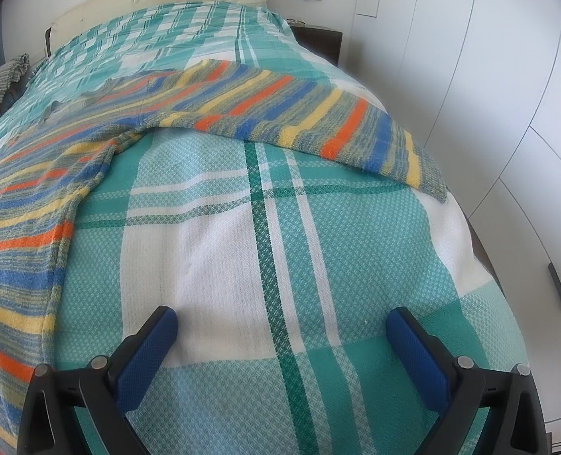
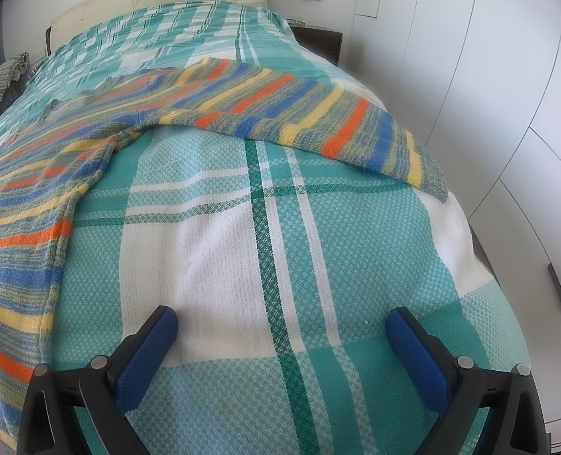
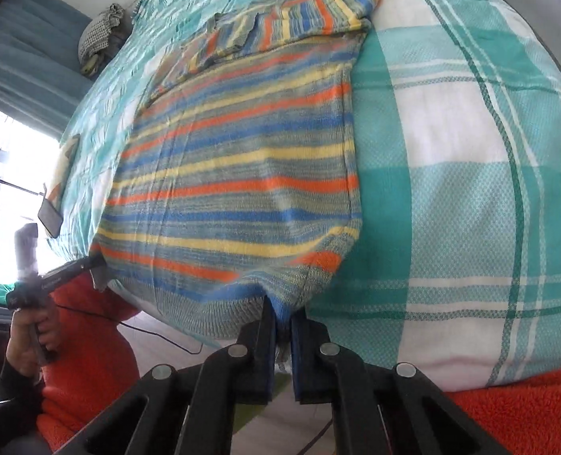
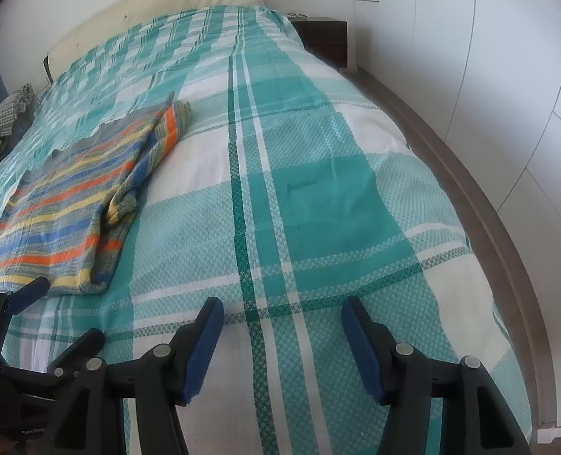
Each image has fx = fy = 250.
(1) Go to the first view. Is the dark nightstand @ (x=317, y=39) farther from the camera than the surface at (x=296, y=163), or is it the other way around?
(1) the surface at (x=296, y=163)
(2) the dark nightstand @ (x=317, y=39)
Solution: (2)
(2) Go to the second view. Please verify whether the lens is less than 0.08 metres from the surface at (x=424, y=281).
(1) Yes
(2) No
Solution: (2)
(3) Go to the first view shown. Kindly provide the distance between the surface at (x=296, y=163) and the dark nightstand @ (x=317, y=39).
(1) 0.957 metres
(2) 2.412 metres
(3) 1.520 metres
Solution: (3)
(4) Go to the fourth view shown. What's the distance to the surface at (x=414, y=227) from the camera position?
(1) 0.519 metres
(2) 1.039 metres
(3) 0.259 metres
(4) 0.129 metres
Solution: (4)
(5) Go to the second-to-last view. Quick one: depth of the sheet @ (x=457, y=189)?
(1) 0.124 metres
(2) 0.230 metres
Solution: (1)
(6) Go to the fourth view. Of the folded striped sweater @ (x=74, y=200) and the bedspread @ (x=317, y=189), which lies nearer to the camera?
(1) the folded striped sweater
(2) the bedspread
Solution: (2)
